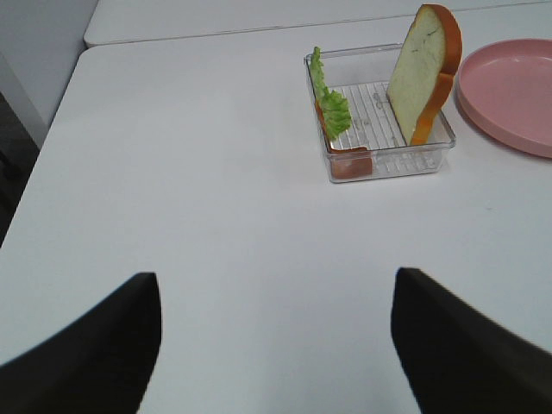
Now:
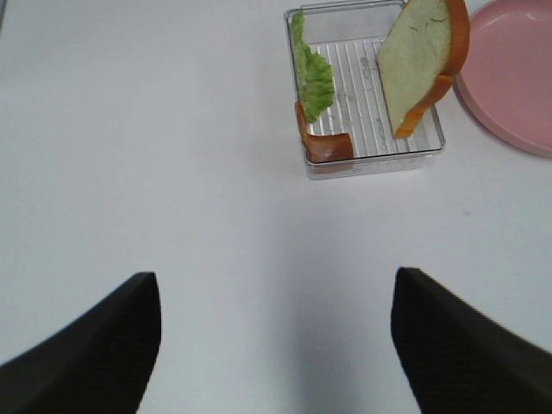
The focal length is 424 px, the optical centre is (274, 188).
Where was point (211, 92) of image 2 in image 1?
[242, 123]
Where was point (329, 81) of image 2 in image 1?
[345, 111]
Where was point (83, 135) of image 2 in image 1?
[128, 156]
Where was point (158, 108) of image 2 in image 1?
[195, 135]
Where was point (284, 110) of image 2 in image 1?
[306, 133]
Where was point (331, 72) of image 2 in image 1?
[347, 104]
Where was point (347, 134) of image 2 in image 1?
[364, 147]
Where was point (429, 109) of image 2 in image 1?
[437, 116]
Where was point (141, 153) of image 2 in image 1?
[177, 168]
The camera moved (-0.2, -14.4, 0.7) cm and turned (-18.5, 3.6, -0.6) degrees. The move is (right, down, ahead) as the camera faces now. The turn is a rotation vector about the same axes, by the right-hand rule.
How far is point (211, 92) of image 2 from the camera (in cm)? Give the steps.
Same point in image 1: (242, 123)
Lens distortion: small
Corrected for the turn = (242, 123) rotated by (18.5, -3.6, 0.6) degrees = (211, -32)
Disparity in y = -32 - 92 = -124 px
Pixels from centre = -32 - 188 = -220 px
Depth = (focal length * move down - pixels from centre * move ahead) / disparity = (424 * (-14.4) - (-220) * 0.7) / (-124) = (-6105.6 - (-154)) / (-124) = -5951.6 / (-124) = 48.0 cm
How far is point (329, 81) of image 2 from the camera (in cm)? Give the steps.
Same point in image 1: (345, 111)
Lens distortion: small
Corrected for the turn = (345, 111) rotated by (18.5, -3.6, 0.6) degrees = (326, -43)
Disparity in y = -43 - 81 = -124 px
Pixels from centre = -43 - 188 = -231 px
Depth = (focal length * move down - pixels from centre * move ahead) / disparity = (424 * (-14.4) - (-231) * 0.7) / (-124) = (-6105.6 - (-161.7)) / (-124) = -5943.9 / (-124) = 47.9 cm
